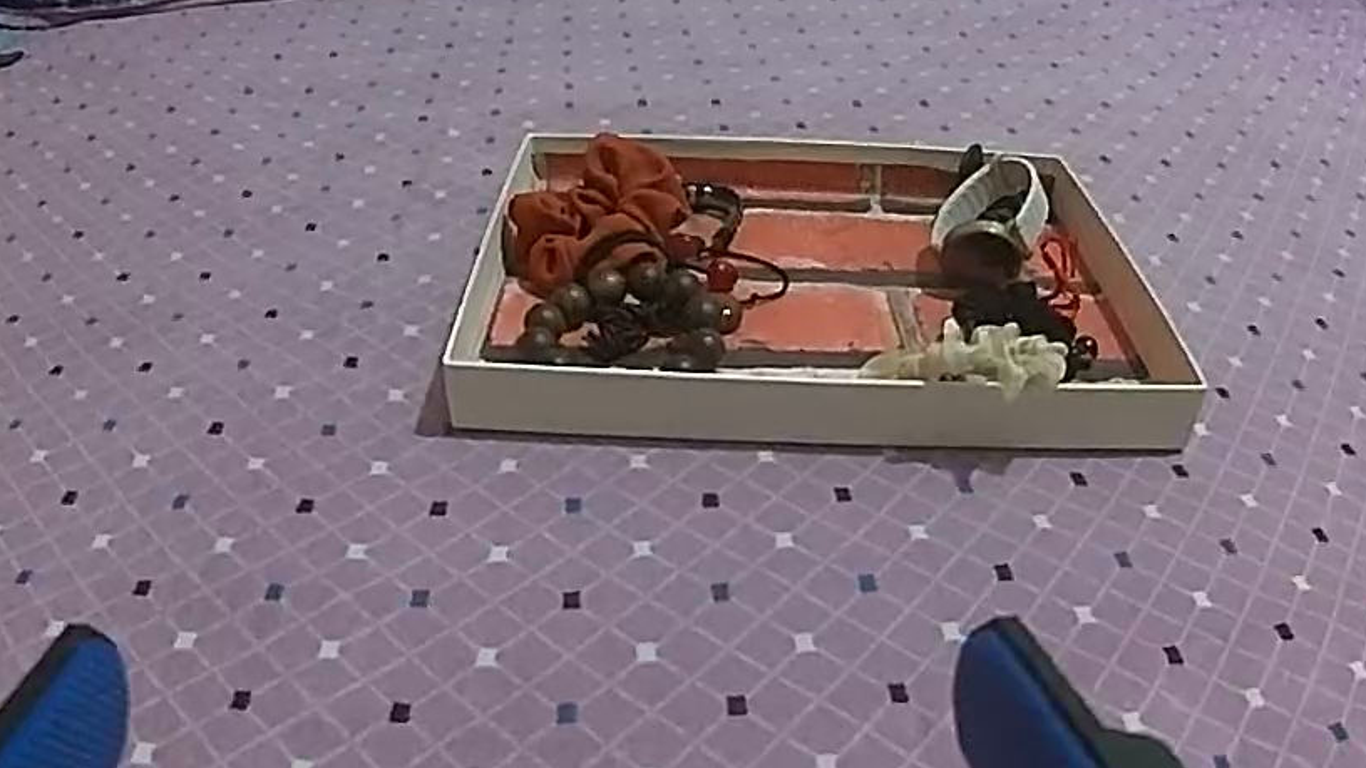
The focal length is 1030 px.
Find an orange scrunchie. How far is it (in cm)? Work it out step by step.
Pixel: (630, 199)
Opposite edges: (506, 236), (679, 178)
Apparent size = √((679 - 506)² + (236 - 178)²) = 182 px
Real size ≈ 9.9 cm
Depth = focal length × real size / apparent size = 1030 × 9.9 / 182 = 56.0 cm
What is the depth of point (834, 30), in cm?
89.2
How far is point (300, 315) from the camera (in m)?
0.526
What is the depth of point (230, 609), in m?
0.352
